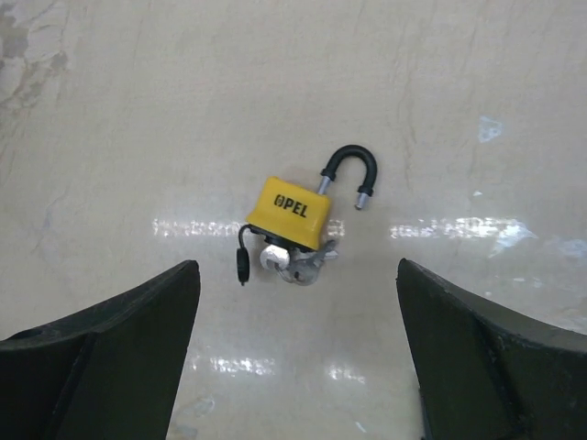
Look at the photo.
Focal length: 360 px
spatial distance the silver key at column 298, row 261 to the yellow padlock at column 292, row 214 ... 4 cm.
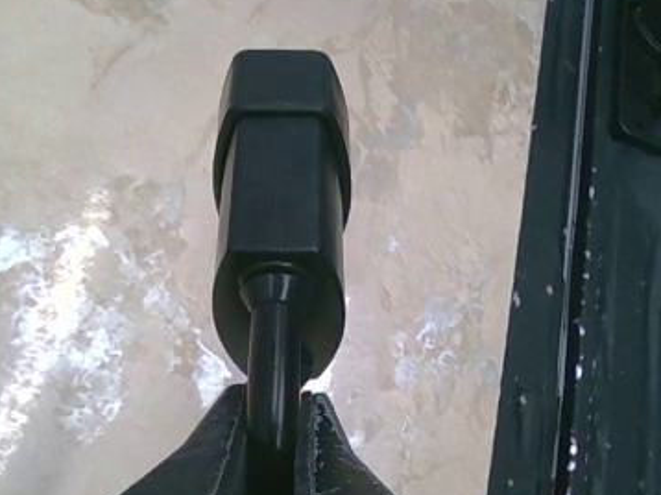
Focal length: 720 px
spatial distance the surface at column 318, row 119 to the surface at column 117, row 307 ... 20 cm.
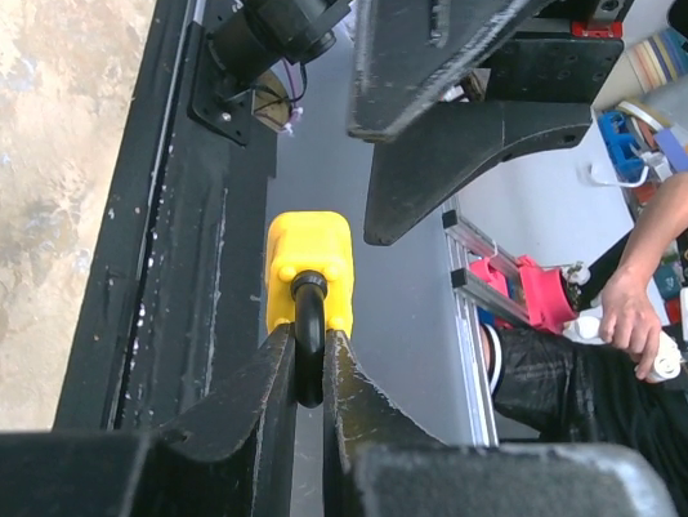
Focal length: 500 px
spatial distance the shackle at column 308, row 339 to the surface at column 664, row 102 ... 292 cm.
